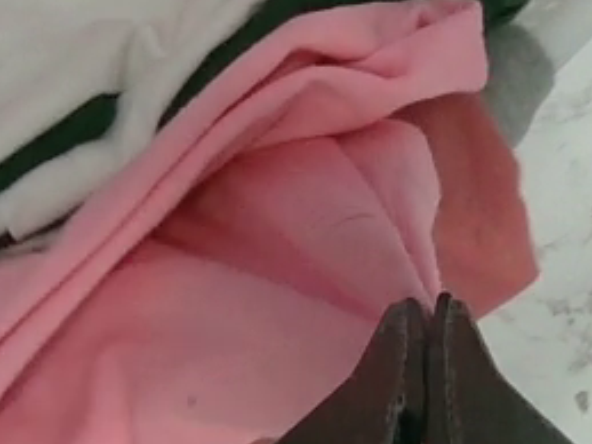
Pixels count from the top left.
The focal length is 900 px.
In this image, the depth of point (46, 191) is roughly 21.4 centimetres.
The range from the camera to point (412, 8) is 21.0 centimetres.
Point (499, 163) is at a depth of 26.2 centimetres.
